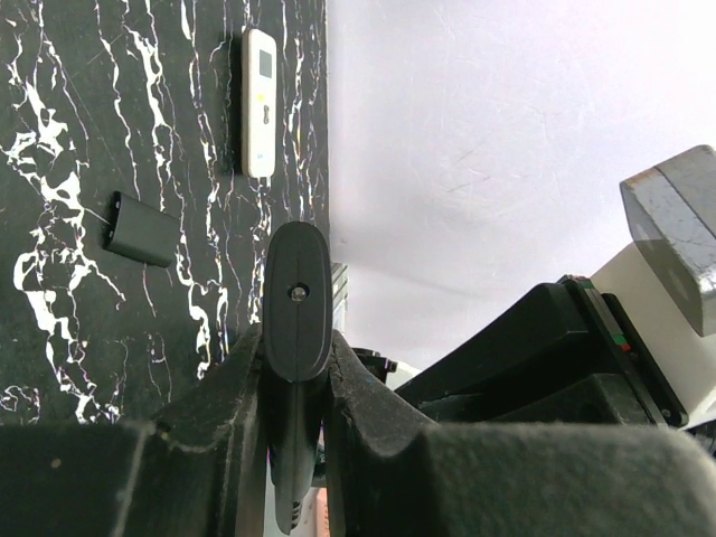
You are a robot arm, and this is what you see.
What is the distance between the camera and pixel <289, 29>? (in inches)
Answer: 21.4 inches
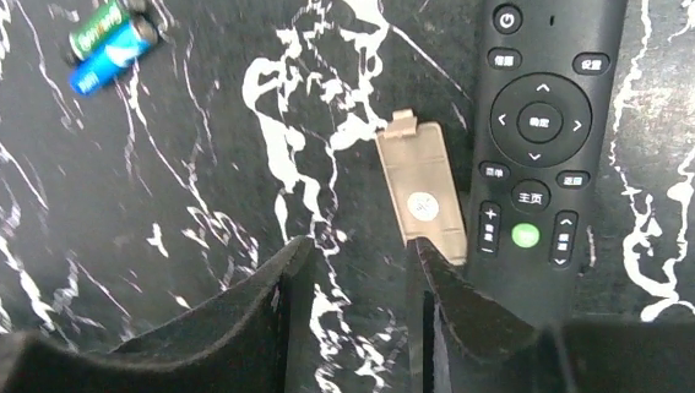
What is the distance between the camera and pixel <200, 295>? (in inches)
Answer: 10.2 inches
